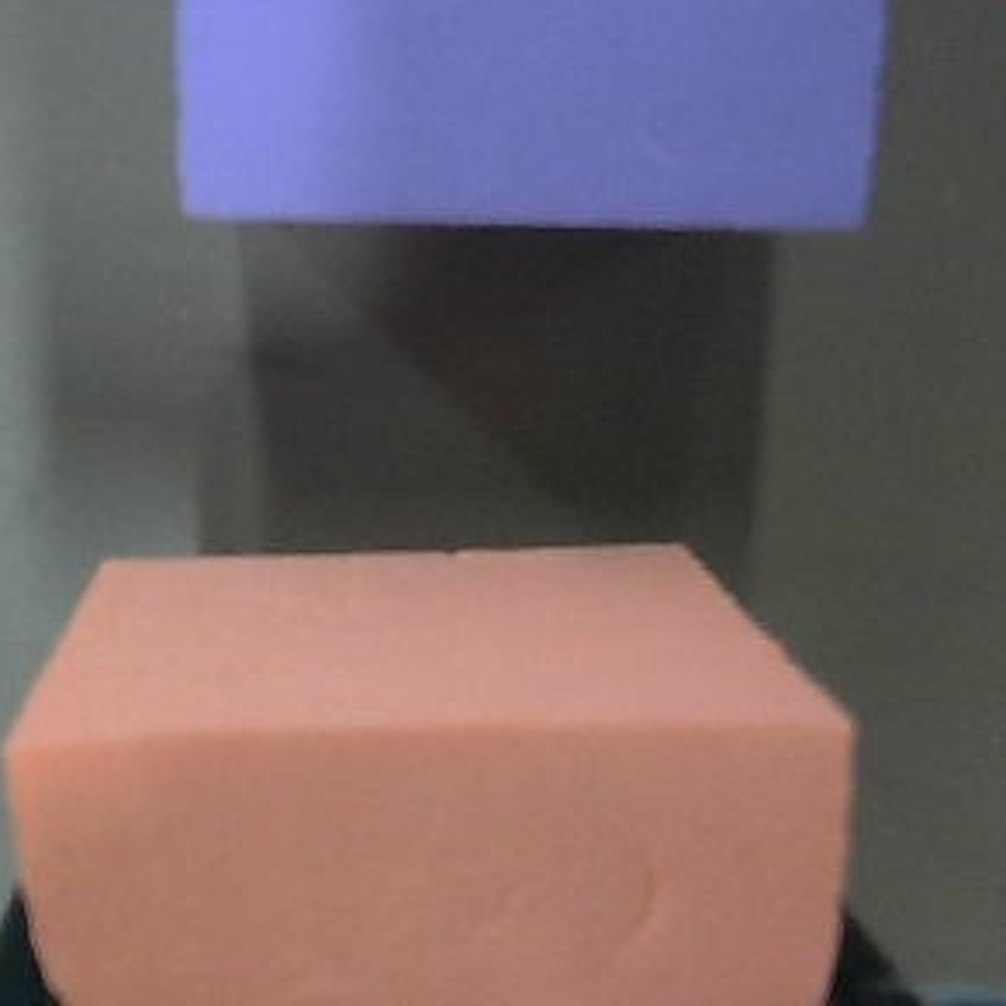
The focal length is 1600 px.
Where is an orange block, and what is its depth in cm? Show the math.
Pixel: (433, 862)
Edges: (36, 942), (834, 942)
Apparent span = 834 - 36 = 798 px
Real span ≈ 6.0 cm
Distance = focal length × real span / apparent span = 1600 × 6.0 / 798 = 12.0 cm
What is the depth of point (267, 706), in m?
0.122
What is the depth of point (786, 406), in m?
0.195
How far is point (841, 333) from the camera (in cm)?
19.3
